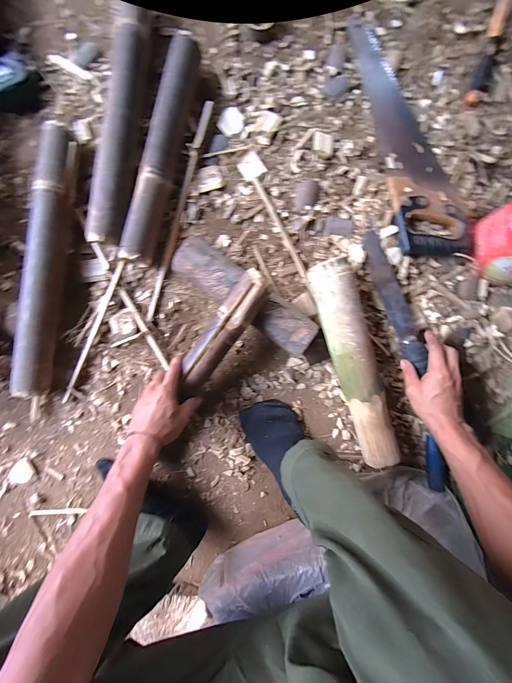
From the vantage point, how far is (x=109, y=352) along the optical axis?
0.526m

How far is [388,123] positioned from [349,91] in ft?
0.323

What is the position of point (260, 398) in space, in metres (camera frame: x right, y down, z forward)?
(0.008, 0.109, 0.531)

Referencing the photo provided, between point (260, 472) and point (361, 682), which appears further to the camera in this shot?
point (260, 472)

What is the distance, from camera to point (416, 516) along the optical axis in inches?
20.21

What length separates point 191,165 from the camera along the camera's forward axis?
507 mm

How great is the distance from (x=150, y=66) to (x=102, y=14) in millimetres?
155

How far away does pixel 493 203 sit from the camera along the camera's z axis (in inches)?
20.67

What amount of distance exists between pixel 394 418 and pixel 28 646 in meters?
0.556

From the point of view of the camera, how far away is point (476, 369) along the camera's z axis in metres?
0.520

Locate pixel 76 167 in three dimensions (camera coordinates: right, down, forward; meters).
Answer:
(-0.324, -0.315, 0.502)

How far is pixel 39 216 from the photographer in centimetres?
47.1

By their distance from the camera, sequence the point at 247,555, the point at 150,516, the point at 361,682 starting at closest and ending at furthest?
the point at 361,682 < the point at 150,516 < the point at 247,555

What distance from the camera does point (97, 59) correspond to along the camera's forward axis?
523mm

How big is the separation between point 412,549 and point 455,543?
0.442m

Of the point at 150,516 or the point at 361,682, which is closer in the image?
the point at 361,682

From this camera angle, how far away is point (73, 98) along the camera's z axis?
520 millimetres

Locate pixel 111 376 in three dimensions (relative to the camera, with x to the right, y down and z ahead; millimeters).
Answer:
(-274, 66, 529)

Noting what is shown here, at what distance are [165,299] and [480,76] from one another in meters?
0.731

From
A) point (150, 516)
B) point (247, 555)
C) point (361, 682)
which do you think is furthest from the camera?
point (247, 555)

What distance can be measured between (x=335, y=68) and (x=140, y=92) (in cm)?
36.4

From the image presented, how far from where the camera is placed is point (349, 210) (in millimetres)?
518
